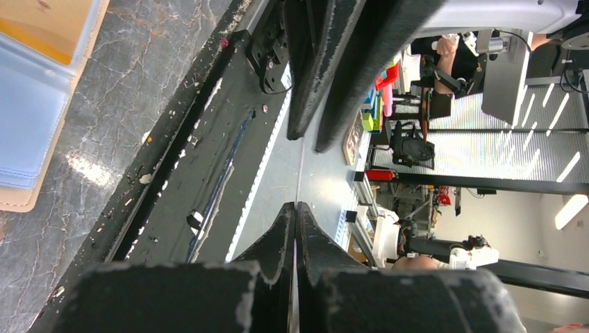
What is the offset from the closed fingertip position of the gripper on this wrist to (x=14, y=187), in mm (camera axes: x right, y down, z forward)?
(-151, -8, 11)

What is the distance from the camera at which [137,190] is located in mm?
239

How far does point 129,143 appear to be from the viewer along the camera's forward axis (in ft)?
0.747

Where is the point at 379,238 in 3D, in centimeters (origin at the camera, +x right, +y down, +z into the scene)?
(24.5, 21.6, 92.0)

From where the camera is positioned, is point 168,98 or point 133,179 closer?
point 133,179

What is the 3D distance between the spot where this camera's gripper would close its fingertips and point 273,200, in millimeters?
276

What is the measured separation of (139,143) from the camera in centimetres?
23.6

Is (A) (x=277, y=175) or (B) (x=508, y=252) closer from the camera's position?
(A) (x=277, y=175)

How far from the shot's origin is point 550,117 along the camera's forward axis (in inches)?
152.02

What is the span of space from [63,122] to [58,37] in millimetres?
50

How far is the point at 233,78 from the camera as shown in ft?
1.088

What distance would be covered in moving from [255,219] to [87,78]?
0.238 meters

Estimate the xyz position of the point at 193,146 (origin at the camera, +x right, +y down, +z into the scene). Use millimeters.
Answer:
(-101, -21, 286)

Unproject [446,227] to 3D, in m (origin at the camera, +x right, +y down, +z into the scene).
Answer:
(2.134, 0.864, 4.357)

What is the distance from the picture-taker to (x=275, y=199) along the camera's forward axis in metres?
0.427

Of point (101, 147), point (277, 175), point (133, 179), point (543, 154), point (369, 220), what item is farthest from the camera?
point (543, 154)

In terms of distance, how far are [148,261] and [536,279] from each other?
3712mm

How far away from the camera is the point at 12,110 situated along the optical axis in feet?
0.511

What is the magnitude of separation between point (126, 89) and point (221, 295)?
9.35 inches

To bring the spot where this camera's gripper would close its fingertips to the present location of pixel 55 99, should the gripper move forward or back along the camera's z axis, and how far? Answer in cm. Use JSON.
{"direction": "forward", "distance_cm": 2.4}

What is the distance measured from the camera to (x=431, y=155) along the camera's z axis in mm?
3810

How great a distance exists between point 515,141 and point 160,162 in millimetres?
4763

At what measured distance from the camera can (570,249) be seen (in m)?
3.566

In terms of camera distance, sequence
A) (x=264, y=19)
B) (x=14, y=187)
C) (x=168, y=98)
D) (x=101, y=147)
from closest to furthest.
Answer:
(x=14, y=187)
(x=101, y=147)
(x=168, y=98)
(x=264, y=19)

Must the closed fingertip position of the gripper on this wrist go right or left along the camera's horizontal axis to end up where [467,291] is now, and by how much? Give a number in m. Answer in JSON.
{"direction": "right", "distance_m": 0.020}

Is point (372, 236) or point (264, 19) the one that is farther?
point (372, 236)
